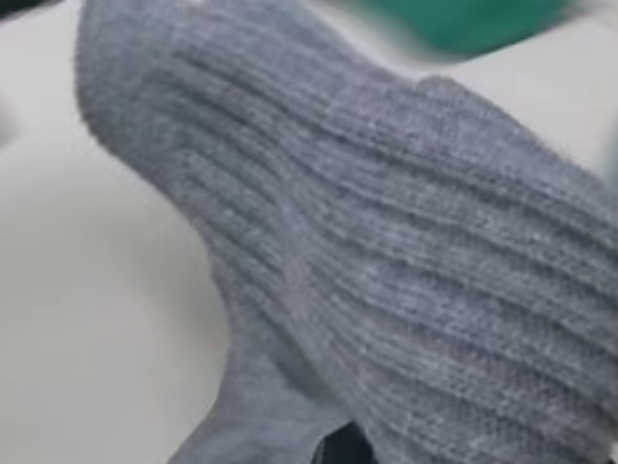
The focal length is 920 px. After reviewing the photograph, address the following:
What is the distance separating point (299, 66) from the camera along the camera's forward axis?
0.081 m

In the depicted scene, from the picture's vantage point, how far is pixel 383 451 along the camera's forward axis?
6.6 cm

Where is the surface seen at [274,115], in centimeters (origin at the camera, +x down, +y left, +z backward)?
(-1.0, 0.3, -8.2)

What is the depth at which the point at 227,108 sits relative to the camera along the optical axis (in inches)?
3.54

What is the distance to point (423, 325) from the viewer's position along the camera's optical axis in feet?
0.212

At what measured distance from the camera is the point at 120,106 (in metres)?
0.111

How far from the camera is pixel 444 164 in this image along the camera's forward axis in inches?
2.56

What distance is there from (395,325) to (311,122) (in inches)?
0.77

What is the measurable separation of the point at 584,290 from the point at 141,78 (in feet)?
0.195

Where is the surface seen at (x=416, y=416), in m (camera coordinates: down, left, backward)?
(0.013, -0.008, -0.064)

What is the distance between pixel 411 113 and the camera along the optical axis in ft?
0.228

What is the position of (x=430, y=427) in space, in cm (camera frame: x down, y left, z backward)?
(1.4, -0.8, -6.3)

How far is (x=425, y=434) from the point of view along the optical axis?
63 mm

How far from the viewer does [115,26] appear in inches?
4.30

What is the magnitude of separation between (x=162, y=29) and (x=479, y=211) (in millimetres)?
50

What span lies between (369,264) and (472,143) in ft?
0.038

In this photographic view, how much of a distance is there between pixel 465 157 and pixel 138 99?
0.172 feet
